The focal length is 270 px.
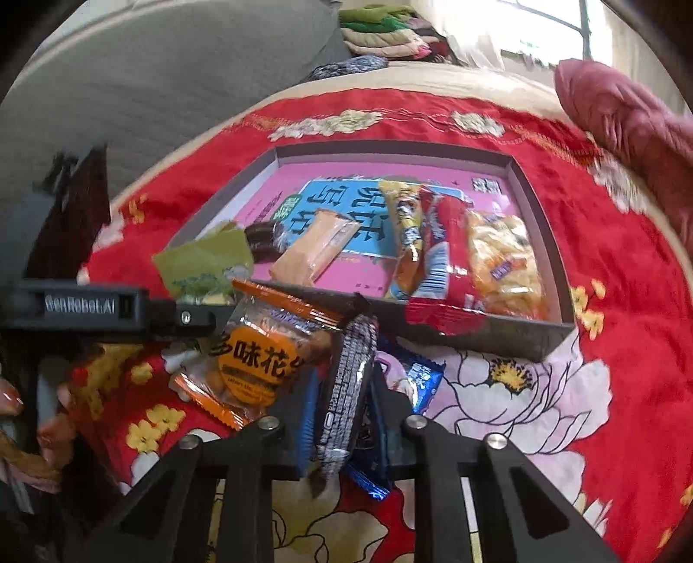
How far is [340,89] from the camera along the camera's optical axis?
59.5 centimetres

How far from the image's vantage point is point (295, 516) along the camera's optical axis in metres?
0.10

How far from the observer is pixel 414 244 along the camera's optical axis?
0.15m

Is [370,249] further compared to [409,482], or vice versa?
[370,249]

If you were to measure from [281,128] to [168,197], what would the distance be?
25.5 cm

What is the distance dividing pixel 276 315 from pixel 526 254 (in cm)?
15.0

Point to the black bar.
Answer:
(346,381)

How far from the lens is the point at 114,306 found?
0.07m

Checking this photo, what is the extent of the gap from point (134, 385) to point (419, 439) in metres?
0.20

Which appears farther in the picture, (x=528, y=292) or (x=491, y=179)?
(x=491, y=179)

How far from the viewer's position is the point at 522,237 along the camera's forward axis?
0.14 meters

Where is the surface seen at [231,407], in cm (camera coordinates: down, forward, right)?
(5.5, 12.4, -5.9)

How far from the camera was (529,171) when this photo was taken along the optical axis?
9.40 inches

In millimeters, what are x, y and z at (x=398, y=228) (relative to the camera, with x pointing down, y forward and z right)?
(-47, 162, 35)

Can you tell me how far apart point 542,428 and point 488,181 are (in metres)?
0.24

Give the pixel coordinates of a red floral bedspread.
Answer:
[607,269]

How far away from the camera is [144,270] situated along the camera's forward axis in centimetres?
21.1

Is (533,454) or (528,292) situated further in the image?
(528,292)

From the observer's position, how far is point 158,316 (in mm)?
98
